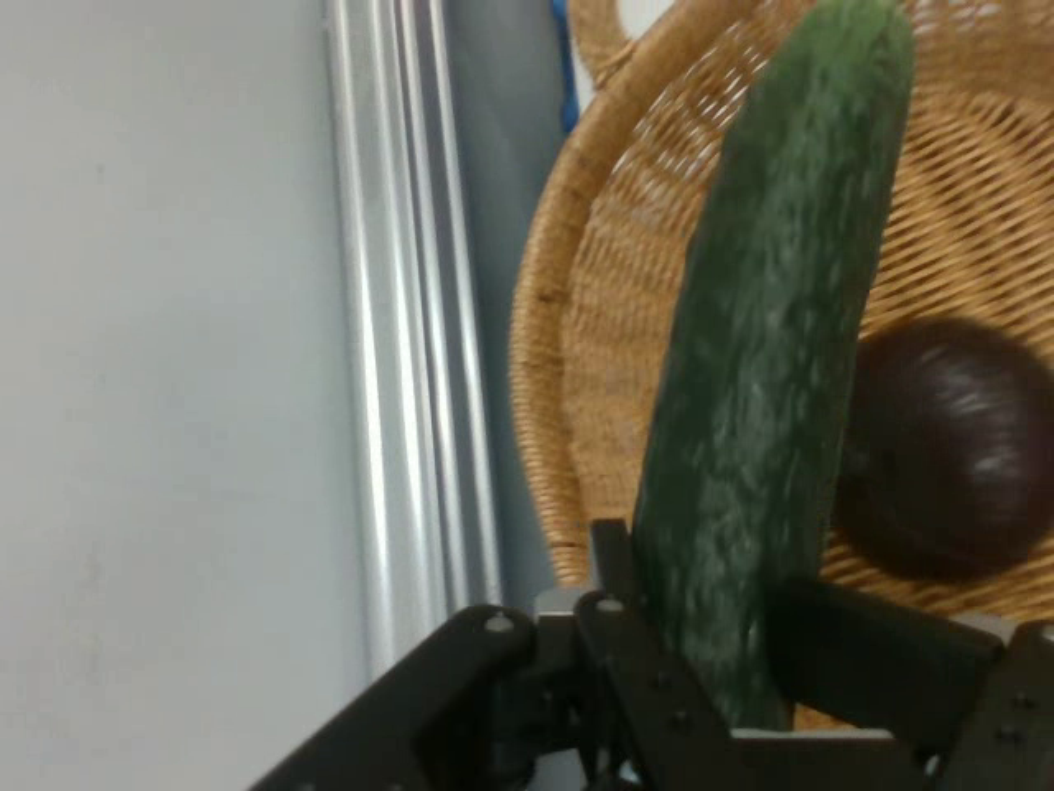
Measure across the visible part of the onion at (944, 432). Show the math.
Physical size ≈ 8.0 cm
Edges: (944, 318), (944, 580)
Apparent size = 580 - 318 = 262 px
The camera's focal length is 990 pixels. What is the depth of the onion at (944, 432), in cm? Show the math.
Depth = focal length × physical size / apparent size = 990 × 8.0 / 262 = 30.2 cm
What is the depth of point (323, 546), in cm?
57.1
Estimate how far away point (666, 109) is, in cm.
37.7
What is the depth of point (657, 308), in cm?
39.9
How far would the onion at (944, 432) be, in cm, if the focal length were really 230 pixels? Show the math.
Depth = focal length × physical size / apparent size = 230 × 8.0 / 262 = 7.0 cm
